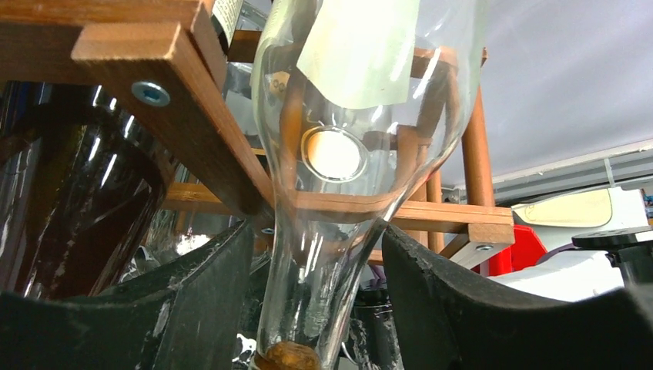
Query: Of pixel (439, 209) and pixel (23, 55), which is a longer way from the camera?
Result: pixel (439, 209)
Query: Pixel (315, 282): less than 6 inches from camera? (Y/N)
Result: Y
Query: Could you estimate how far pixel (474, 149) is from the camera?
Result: 7.1 inches
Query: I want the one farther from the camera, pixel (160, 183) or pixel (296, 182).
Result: pixel (160, 183)
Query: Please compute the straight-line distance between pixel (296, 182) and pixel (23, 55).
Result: 2.9 inches
